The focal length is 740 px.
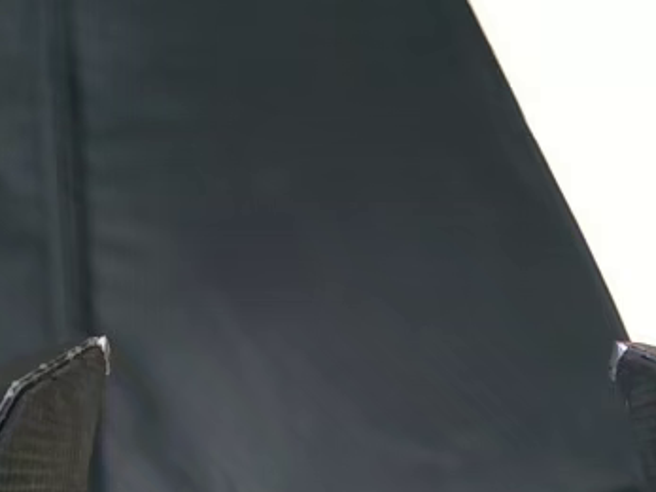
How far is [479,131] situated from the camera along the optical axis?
31.5 centimetres

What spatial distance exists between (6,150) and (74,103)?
0.034 m

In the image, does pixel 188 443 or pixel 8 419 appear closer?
pixel 8 419

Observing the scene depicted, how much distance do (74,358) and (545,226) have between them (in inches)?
9.31

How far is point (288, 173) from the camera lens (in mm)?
293

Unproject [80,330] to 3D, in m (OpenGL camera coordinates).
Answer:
(-0.085, -0.029, -0.253)

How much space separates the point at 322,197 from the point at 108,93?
0.101 m

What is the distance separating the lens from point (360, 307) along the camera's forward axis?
0.886ft

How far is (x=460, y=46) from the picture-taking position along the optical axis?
347mm

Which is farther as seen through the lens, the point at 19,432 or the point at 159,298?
the point at 159,298

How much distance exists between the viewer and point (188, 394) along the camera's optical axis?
24.9 cm

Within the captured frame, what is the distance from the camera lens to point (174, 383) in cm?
25.0

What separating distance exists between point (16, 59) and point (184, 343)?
0.495 ft

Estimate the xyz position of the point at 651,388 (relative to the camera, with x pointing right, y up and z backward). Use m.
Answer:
(0.041, -0.018, -0.096)

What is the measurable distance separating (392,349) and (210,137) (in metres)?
0.111

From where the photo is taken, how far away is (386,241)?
283 mm

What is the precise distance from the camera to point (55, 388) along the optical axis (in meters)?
0.084

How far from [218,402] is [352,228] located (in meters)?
0.082

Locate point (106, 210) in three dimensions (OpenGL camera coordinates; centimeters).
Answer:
(-8.3, 1.3, -27.9)

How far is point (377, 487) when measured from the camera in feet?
0.806
